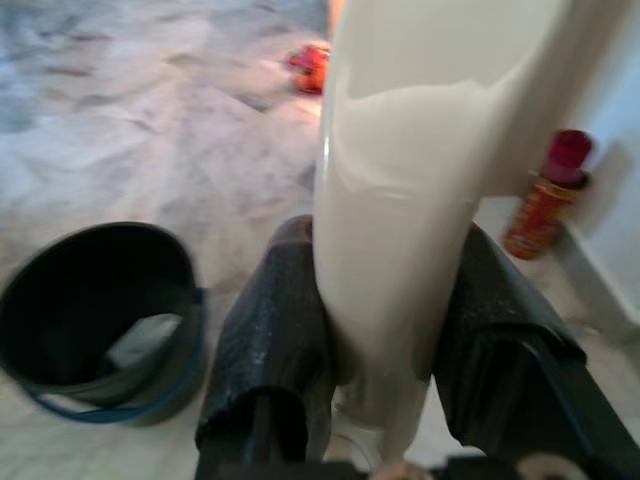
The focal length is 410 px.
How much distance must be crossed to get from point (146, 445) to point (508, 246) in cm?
90.5

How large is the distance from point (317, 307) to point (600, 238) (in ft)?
3.310

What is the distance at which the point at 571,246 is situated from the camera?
0.941m

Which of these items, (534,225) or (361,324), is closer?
(361,324)

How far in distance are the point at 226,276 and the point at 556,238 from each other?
2.636 feet

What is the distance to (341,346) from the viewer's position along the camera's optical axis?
0.064 metres

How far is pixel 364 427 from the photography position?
7.3 cm

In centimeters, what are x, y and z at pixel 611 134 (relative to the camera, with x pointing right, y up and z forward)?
(60.3, 21.1, 83.8)

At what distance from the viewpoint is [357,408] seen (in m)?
0.071

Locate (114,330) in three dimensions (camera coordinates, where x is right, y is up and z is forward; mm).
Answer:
(-418, -191, 807)

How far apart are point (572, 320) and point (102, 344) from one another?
98.8 cm

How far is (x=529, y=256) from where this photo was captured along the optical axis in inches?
38.33

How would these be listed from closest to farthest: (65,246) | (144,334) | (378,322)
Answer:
1. (378,322)
2. (65,246)
3. (144,334)

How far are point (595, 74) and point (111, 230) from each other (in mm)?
1029

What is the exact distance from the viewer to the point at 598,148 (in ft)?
2.848

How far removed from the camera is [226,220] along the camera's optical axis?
1.041 m

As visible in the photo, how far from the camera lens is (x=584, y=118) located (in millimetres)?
900

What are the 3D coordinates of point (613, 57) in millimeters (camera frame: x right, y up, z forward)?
(601, 368, 831)

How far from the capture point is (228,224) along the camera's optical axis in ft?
3.386

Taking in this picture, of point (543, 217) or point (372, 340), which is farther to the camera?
point (543, 217)

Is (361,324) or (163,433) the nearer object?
(361,324)

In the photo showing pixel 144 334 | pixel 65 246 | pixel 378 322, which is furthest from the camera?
pixel 144 334

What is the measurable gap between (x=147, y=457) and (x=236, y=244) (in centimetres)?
47.4
